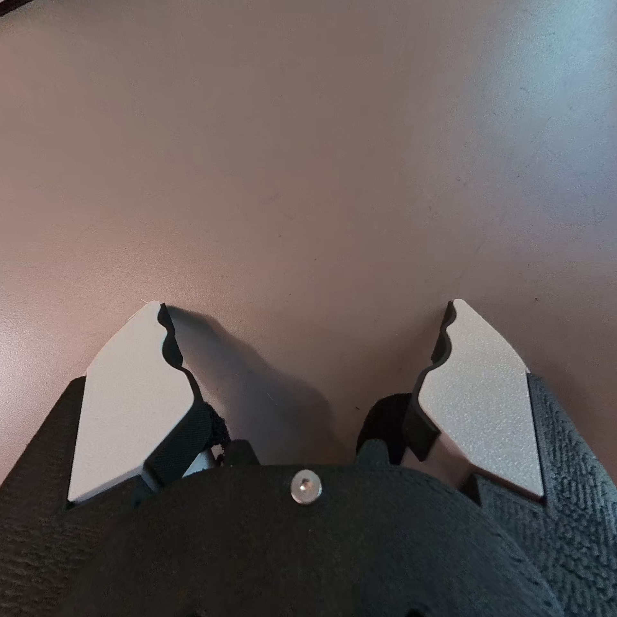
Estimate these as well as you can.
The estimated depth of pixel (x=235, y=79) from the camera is 15.8 centimeters.
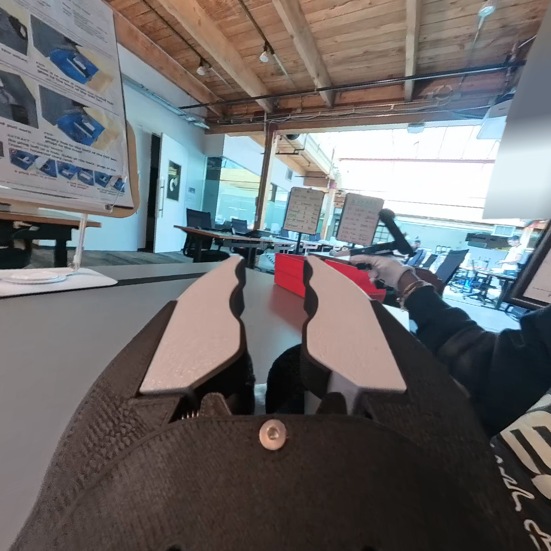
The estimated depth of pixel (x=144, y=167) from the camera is 458.7 centimeters.
